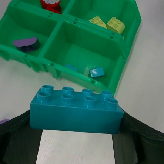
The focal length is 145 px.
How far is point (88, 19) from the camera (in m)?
0.41
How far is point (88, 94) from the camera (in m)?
0.11
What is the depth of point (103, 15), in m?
0.41
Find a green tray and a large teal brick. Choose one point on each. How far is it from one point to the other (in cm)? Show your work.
Green tray: at (119, 75), depth ≈ 33.9 cm
Large teal brick: at (75, 110), depth ≈ 9.6 cm
Offset across the image ≈ 10.5 cm
Depth offset = 33.9 - 9.6 = 24.3 cm
Total distance = √(offset across the image² + depth offset²) = √(10.5² + 24.3²) = 26.5 cm
